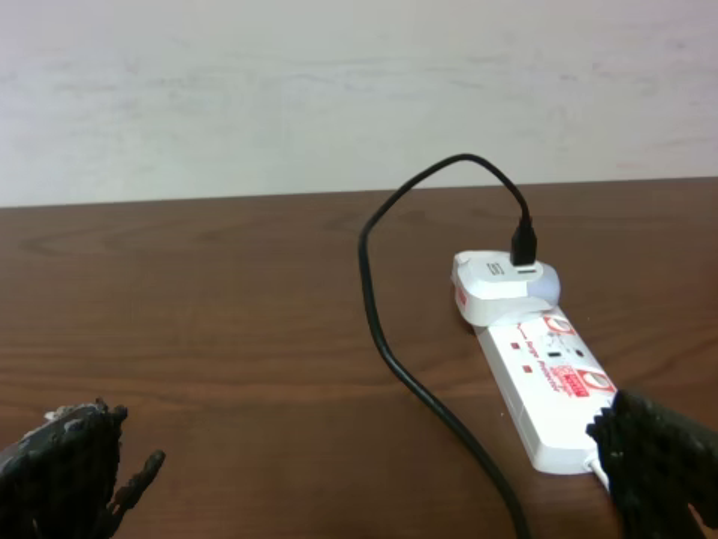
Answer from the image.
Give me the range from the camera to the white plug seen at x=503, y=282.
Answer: 34.3 cm
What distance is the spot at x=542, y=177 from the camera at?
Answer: 63.1 cm
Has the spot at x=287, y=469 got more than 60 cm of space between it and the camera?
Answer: no
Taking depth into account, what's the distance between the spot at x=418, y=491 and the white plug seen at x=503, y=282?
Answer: 15.3 cm
